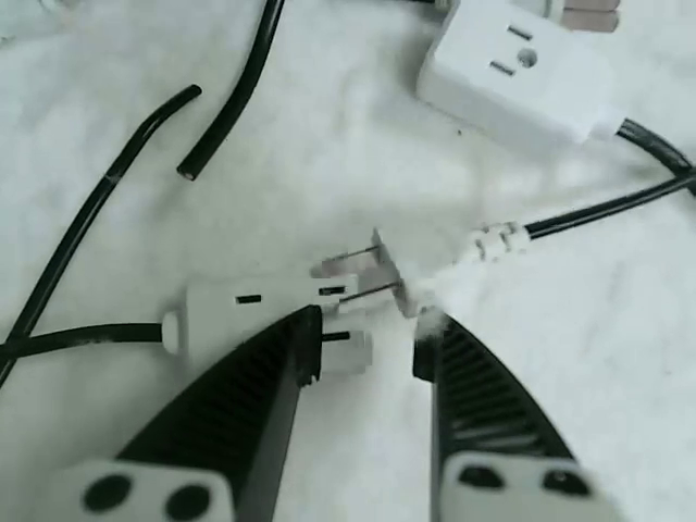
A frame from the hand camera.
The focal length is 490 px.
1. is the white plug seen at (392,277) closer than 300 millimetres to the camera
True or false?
true
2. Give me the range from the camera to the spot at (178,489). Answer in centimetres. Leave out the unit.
7.4
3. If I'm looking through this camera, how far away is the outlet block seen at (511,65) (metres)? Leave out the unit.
0.129
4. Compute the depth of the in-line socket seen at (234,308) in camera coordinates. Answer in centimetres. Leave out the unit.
13.8
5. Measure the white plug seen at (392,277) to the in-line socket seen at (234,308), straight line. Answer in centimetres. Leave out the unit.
4.5
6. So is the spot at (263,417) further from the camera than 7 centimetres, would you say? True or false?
true
